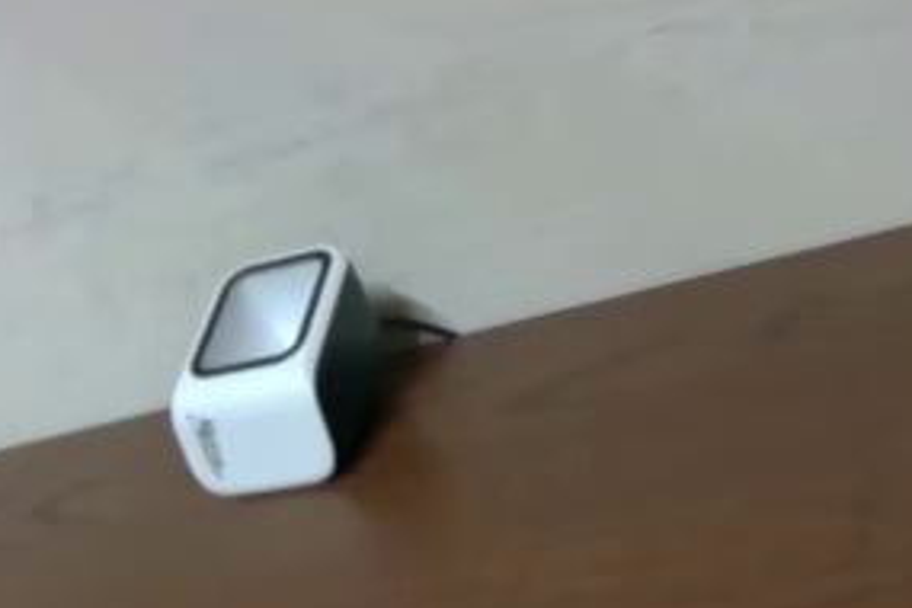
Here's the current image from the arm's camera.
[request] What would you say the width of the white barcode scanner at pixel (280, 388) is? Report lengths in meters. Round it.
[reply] 0.11 meters
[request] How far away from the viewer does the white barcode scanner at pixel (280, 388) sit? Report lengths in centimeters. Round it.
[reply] 50 centimeters
